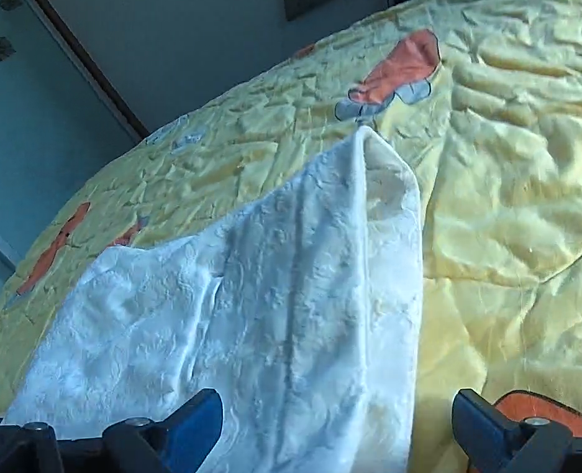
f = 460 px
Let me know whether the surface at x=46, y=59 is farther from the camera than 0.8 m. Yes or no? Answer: Yes
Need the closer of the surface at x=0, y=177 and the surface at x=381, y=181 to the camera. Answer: I'd say the surface at x=381, y=181.
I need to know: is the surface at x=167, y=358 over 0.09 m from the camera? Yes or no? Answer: Yes
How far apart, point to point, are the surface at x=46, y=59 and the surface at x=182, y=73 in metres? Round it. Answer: I get 0.52 m.
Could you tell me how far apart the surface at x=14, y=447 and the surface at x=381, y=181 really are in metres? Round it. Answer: About 0.15 m apart.
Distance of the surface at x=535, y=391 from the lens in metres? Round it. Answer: 0.14 m or so.
